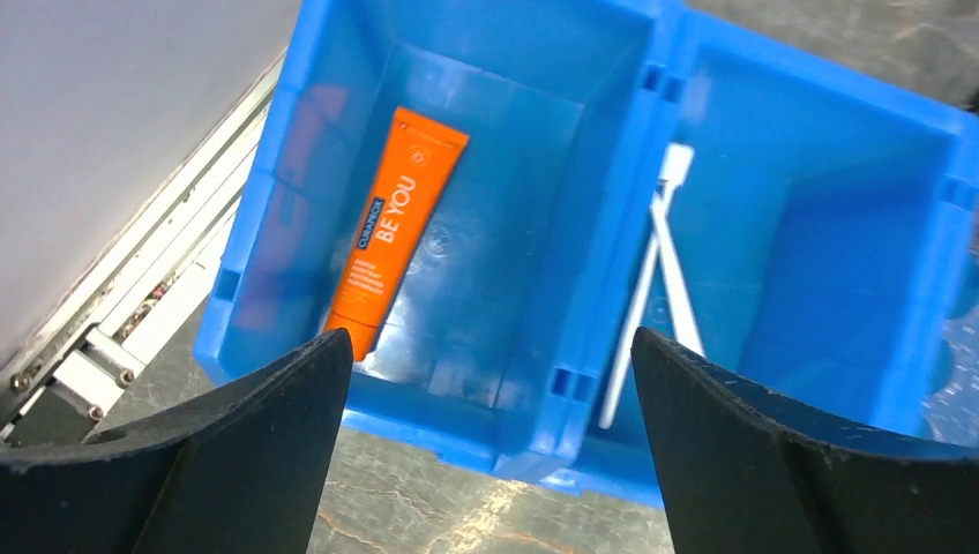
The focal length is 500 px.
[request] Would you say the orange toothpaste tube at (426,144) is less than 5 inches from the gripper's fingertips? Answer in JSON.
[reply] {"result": false}
